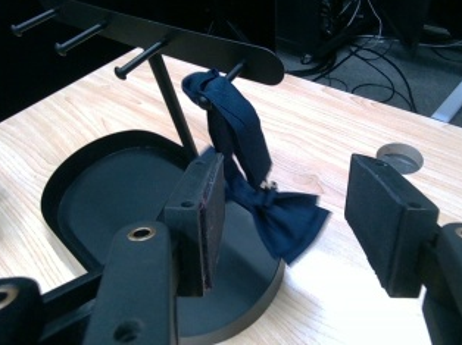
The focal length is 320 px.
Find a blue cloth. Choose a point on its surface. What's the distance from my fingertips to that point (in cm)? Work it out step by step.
Where the fingertips would meet: pixel (284, 193), depth ~ 11.2 cm
Blue cloth: pixel (289, 218), depth ~ 22.6 cm
Forward = object depth - fingertip depth = 22.6 - 11.2 = 11.4 cm
Right of the fingertips ~ 1.2 cm
Down from the fingertips ~ 2.6 cm
Total distance = sqrt(forward**2 + right**2 + down**2) = sqrt(11.4**2 + 1.2**2 + 2.6**2) = 11.8 cm
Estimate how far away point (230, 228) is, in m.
0.318
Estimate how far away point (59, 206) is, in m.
0.368
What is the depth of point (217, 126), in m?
0.184
